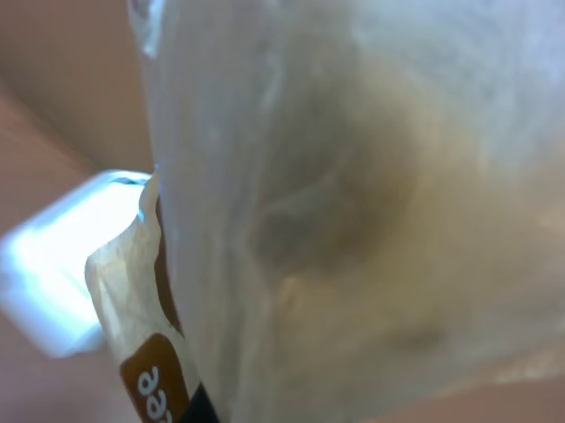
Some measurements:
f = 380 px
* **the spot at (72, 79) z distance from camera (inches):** 15
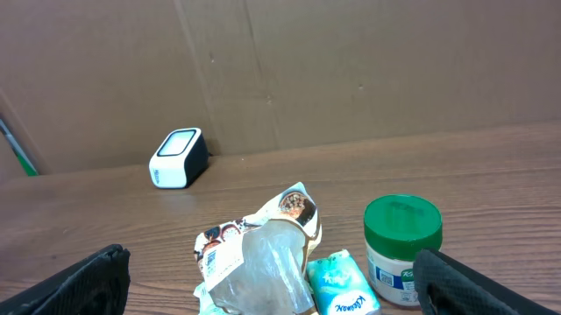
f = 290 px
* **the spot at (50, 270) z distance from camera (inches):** 17
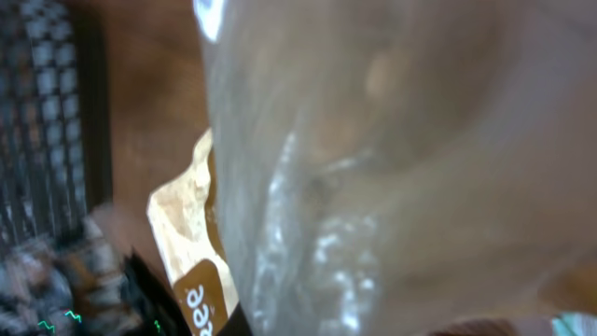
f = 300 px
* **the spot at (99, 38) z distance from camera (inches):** 16
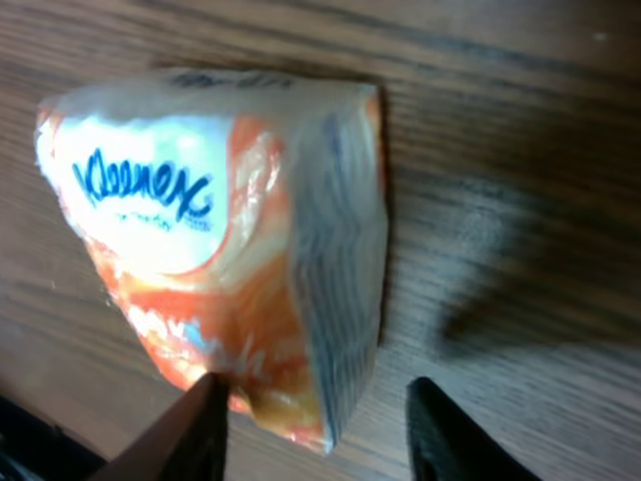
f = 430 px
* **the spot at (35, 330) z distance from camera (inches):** 9
